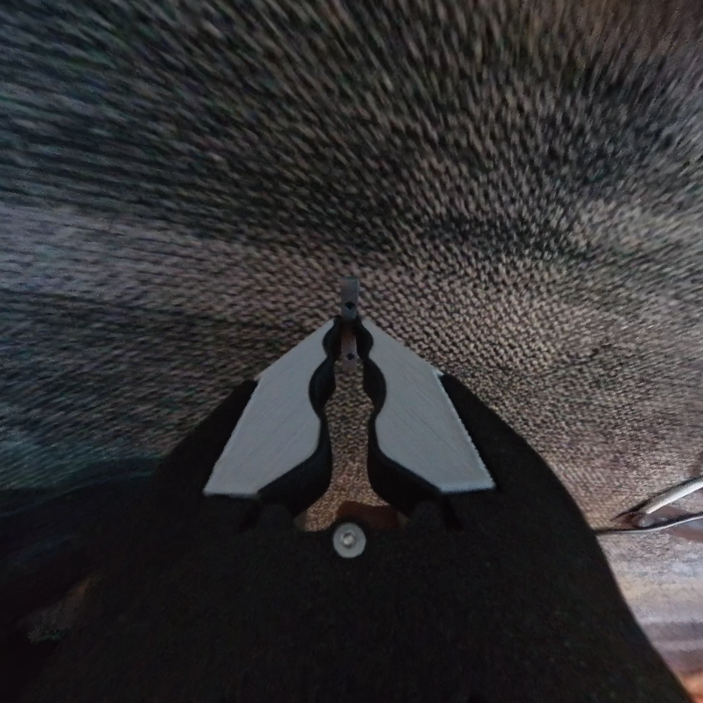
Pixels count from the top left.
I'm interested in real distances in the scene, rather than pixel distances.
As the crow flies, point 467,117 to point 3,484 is 0.56 m.
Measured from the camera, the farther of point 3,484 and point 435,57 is point 3,484.
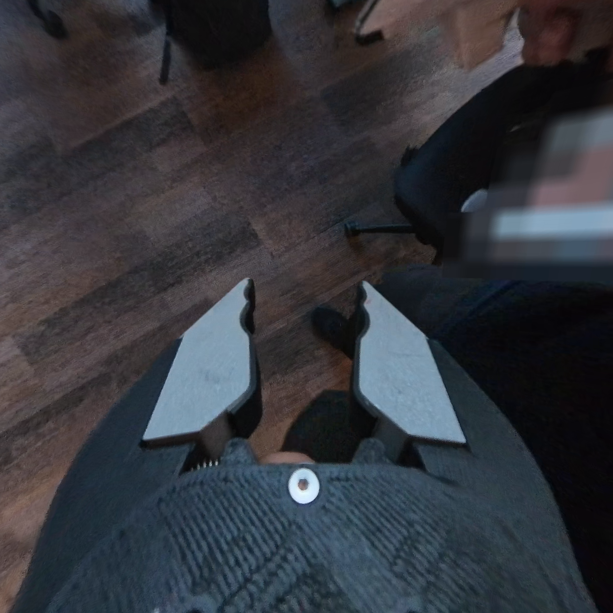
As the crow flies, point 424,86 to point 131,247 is 1.37 m.
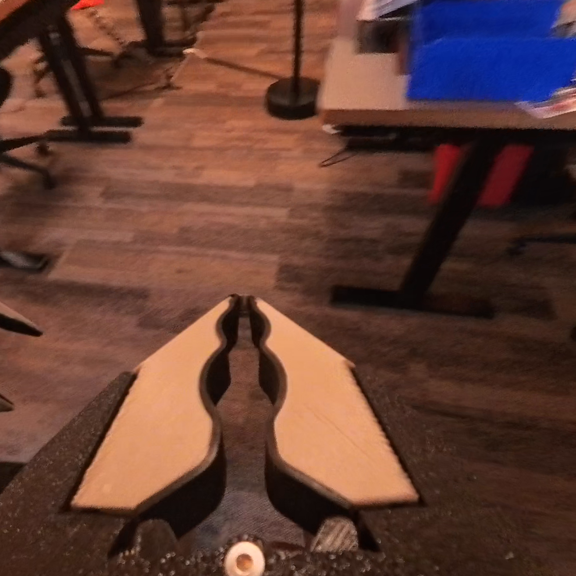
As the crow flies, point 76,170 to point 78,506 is 2.39 m.
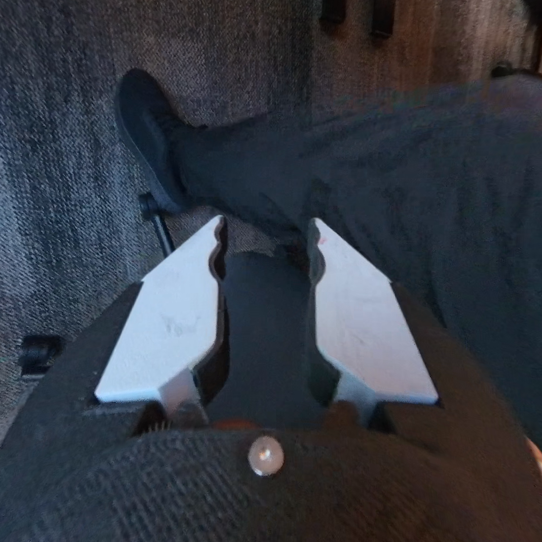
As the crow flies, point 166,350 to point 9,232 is 0.70 m.
